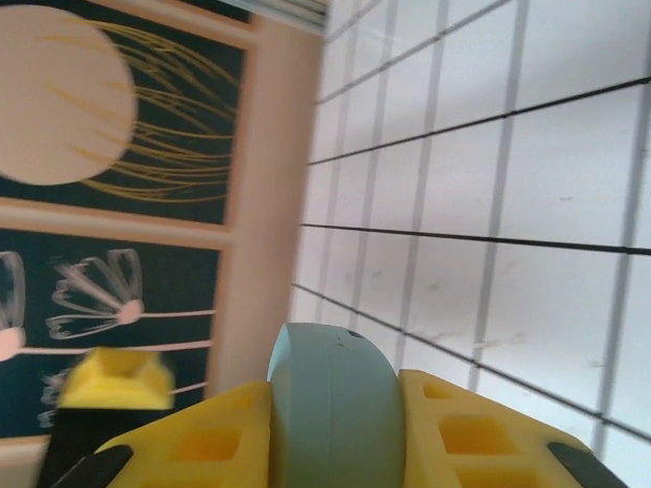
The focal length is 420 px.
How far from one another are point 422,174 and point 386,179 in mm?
64

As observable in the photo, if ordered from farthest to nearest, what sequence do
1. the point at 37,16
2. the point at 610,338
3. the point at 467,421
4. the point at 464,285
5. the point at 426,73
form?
the point at 37,16 > the point at 426,73 > the point at 464,285 > the point at 610,338 > the point at 467,421

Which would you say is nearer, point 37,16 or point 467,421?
point 467,421

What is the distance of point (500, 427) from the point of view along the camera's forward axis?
0.221 ft

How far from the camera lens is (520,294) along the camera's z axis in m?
0.301

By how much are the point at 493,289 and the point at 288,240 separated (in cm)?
48.4

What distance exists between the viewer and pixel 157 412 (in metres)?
0.216

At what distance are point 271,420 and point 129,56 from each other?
728 millimetres

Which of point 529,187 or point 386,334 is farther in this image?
point 386,334

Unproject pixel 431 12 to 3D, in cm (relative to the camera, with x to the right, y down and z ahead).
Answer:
(11.1, -24.3, 43.5)

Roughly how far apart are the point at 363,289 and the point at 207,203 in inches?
13.62

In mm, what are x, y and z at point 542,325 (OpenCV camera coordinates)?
(149, 56, 283)

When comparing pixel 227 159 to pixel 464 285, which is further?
pixel 227 159

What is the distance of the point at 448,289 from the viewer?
369 mm

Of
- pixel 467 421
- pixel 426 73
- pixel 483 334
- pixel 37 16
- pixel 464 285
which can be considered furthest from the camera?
pixel 37 16

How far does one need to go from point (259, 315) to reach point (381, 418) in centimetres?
69.4

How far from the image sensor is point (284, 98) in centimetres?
75.3

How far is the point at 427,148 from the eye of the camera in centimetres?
41.6

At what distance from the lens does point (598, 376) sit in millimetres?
247

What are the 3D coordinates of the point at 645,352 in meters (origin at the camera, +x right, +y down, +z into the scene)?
(0.176, 0.060, 0.226)

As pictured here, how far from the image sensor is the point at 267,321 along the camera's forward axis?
0.756 m

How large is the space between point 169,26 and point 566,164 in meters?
0.645

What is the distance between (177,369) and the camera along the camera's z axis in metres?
0.700
